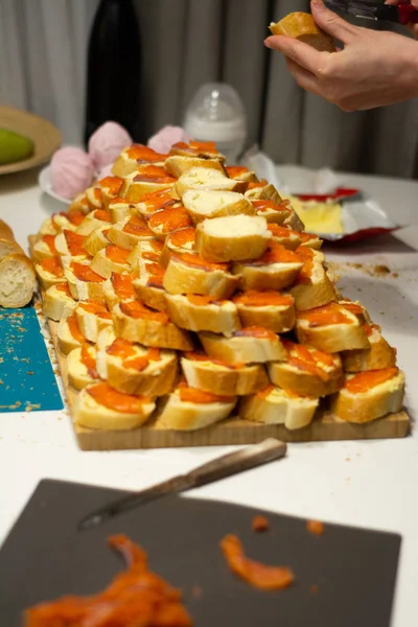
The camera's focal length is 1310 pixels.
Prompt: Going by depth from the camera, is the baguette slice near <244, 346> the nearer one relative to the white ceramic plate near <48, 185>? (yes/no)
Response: Yes.

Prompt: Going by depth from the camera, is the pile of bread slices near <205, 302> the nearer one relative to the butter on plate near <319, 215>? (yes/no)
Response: Yes.

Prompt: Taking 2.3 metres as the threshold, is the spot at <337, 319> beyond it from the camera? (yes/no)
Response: No.

